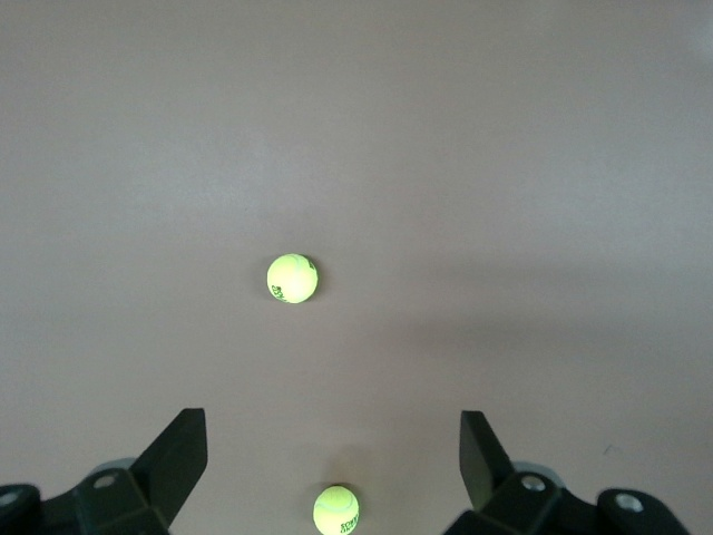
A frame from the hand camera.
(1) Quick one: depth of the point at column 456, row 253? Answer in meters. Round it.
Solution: It's about 0.63 meters away.
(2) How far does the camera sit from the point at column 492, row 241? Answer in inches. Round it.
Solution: Roughly 25 inches.
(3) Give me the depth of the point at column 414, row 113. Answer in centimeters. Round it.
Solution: 60 centimeters.
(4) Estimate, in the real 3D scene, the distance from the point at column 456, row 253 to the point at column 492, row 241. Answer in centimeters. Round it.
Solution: About 6 centimeters.
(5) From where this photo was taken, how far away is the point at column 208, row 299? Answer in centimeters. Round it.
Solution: It's roughly 64 centimeters from the lens.
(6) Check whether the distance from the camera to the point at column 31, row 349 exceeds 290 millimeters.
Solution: yes
